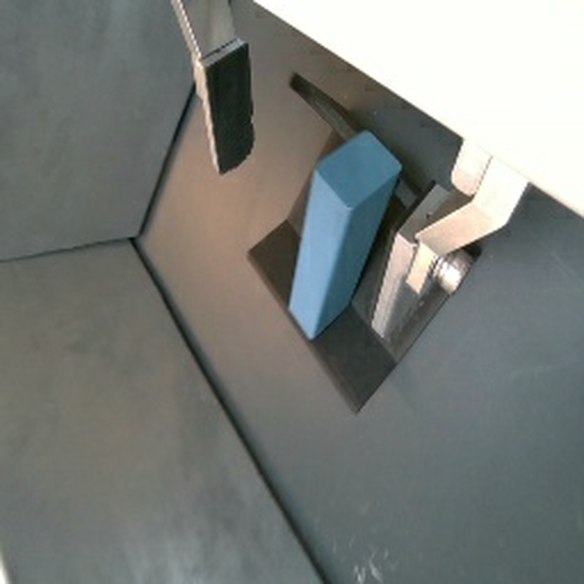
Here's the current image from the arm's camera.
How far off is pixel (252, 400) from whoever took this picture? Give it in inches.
13.1 inches

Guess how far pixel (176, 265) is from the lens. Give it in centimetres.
37.4 centimetres

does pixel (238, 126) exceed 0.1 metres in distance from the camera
yes

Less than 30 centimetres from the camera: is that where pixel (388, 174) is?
yes

